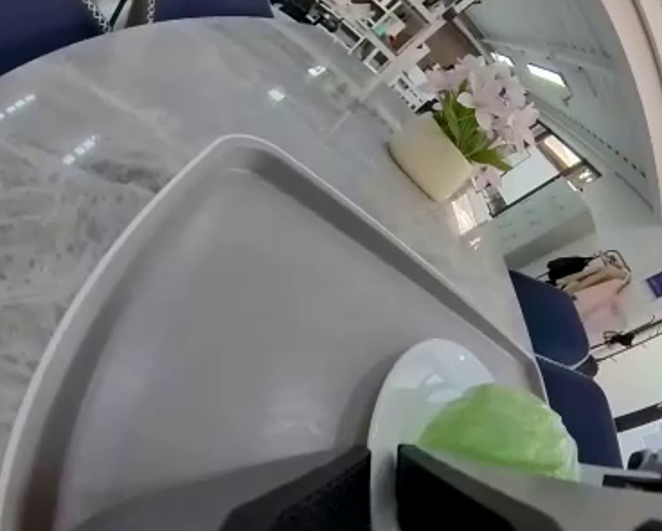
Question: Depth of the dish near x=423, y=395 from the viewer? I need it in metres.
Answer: Roughly 0.114 m

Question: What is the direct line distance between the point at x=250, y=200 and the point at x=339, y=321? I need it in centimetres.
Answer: Roughly 7.6 cm

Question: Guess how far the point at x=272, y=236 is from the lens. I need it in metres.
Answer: Roughly 0.139 m

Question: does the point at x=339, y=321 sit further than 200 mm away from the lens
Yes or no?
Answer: No

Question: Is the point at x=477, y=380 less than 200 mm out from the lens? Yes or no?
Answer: Yes

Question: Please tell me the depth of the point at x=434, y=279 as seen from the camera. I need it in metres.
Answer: Roughly 0.197 m

